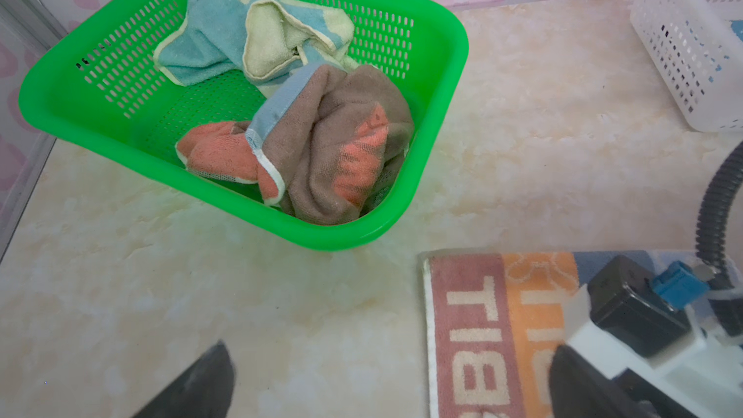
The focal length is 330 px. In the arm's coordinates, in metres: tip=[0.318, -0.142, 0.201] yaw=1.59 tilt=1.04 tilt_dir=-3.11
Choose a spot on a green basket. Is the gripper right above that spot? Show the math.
Green basket: at (99, 96)
Spot straight below the gripper: (390, 388)
Gap right in the image ≈ -0.303 m
Gap up in the image ≈ 0.250 m
Image right, in the arm's axes = (cos(yaw), sin(yaw)) = (cos(1.59), sin(1.59)) = (-0.019, 1.000)
Image up, in the arm's axes = (-sin(yaw), cos(yaw)) = (-1.000, -0.019)
Move = gap right * image right + gap up * image up = -0.303 * (-0.019, 1.000) + 0.250 * (-1.000, -0.019) = (-0.244, -0.308) m
Target = tip + move = (0.318, -0.142) + (-0.244, -0.308) = (0.074, -0.450) m
Length of the move = sqrt((-0.244)^2 + (-0.308)^2) = 0.393 m
Lined up (within 0.02 m)? 0.393 >= 0.02, so no
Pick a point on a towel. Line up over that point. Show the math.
Towel: at (322, 145)
Spot straight below the gripper: (390, 388)
Gap right in the image ≈ -0.053 m
Gap up in the image ≈ 0.160 m
Image right, in the arm's axes = (cos(yaw), sin(yaw)) = (cos(1.59), sin(1.59)) = (-0.019, 1.000)
Image up, in the arm's axes = (-sin(yaw), cos(yaw)) = (-1.000, -0.019)
Move = gap right * image right + gap up * image up = -0.053 * (-0.019, 1.000) + 0.160 * (-1.000, -0.019) = (-0.159, -0.056) m
Target = tip + move = (0.318, -0.142) + (-0.159, -0.056) = (0.159, -0.198) m
Length of the move = sqrt((-0.159)^2 + (-0.056)^2) = 0.169 m
Lined up to begin with (within 0.02 m)? 0.169 >= 0.02, so no
